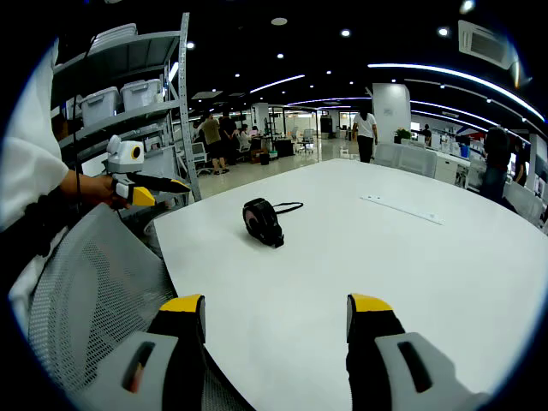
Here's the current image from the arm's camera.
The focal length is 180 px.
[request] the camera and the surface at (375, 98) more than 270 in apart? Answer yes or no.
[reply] No
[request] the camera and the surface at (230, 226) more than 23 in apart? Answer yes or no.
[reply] No
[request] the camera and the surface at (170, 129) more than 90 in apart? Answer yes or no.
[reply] No
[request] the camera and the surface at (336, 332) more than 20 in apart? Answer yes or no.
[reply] No
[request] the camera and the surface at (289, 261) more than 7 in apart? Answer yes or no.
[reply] Yes
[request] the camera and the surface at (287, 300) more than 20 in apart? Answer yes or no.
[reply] No
